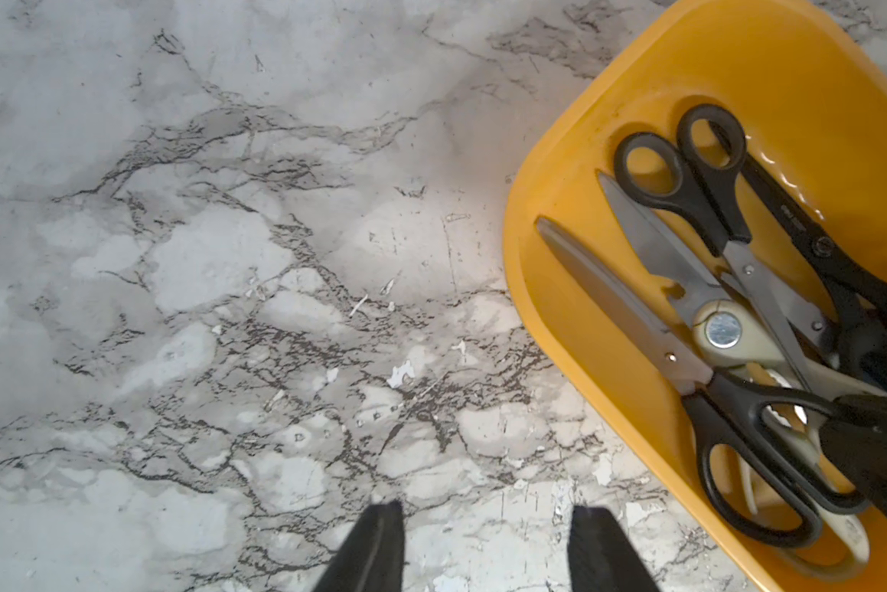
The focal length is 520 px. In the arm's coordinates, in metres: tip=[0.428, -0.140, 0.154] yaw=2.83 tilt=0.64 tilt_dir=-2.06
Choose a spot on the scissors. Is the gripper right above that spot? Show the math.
Scissors: at (730, 407)
Going straight down, the gripper lands at: (445, 412)
Error right in the image ≈ 0.119 m
Error up in the image ≈ 0.004 m
Image right, in the arm's axes = (cos(yaw), sin(yaw)) = (cos(2.83), sin(2.83)) = (-0.952, 0.307)
Image up, in the arm's axes = (-sin(yaw), cos(yaw)) = (-0.307, -0.952)
Move = error right × image right + error up × image up = 0.119 × (-0.952, 0.307) + 0.004 × (-0.307, -0.952) = (-0.115, 0.033) m
New position = tip + move = (0.428, -0.140) + (-0.115, 0.033) = (0.313, -0.107) m
Distance to move = √((-0.115)² + 0.033²) = 0.120 m
Lined up (within 0.02 m)? 0.120 ≥ 0.02, so no
